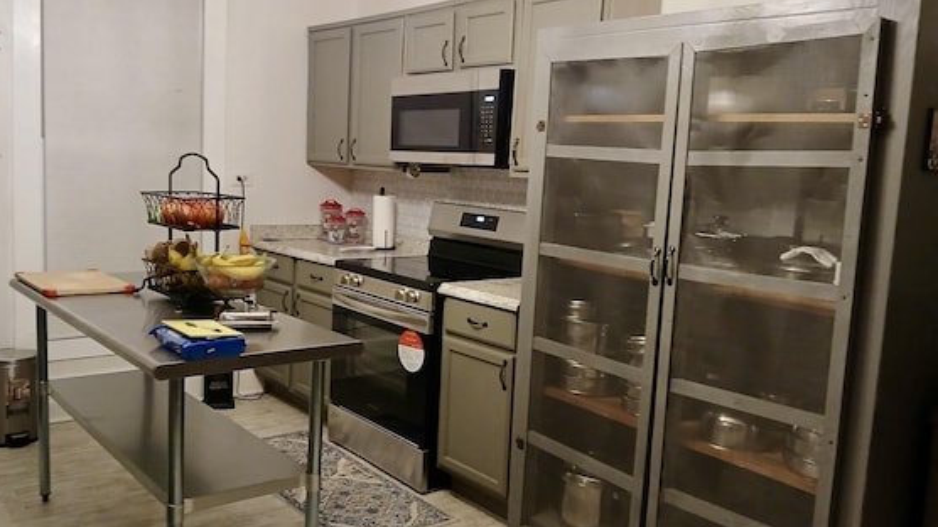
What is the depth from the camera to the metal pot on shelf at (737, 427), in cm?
251.2
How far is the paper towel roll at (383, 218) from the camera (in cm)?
484.8
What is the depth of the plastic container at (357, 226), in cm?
520.7
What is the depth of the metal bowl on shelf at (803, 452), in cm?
234.4
